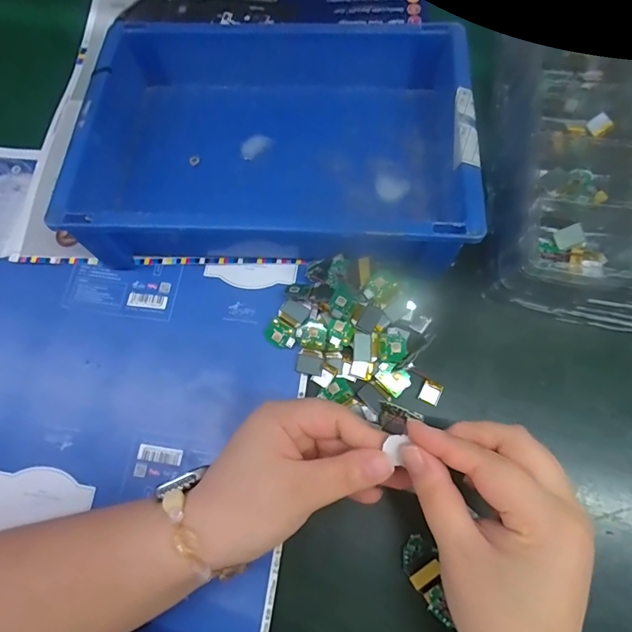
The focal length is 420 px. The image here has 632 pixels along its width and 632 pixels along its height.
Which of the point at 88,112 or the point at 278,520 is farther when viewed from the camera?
the point at 88,112

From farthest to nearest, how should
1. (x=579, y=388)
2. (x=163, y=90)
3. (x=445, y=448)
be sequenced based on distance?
(x=163, y=90)
(x=579, y=388)
(x=445, y=448)

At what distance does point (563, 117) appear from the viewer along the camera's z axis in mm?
341

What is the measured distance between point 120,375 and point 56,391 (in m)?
0.050

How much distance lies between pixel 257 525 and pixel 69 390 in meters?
0.199

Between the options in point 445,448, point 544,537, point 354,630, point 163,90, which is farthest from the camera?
point 163,90

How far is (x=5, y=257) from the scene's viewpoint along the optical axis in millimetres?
358

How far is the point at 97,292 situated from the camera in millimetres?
348

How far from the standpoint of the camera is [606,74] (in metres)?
0.341

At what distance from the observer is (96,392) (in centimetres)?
32.3

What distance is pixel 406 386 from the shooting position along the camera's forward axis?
313 millimetres

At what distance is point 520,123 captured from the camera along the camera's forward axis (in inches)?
12.89

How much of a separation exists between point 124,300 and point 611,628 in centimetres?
41.6

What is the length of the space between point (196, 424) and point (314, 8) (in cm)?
45.5

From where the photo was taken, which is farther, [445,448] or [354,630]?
[354,630]

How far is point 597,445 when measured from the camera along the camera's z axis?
0.981ft

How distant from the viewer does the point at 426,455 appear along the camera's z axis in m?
0.218

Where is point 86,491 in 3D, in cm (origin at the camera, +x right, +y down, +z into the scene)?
(-16.6, 12.7, 30.3)

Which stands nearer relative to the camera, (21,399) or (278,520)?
(278,520)

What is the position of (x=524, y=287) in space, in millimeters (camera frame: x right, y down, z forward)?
(147, -20, 297)

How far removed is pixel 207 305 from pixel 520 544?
0.850ft

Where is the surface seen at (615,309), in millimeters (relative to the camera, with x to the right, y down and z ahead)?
(208, -4, 292)

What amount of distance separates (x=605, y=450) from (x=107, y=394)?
0.368m
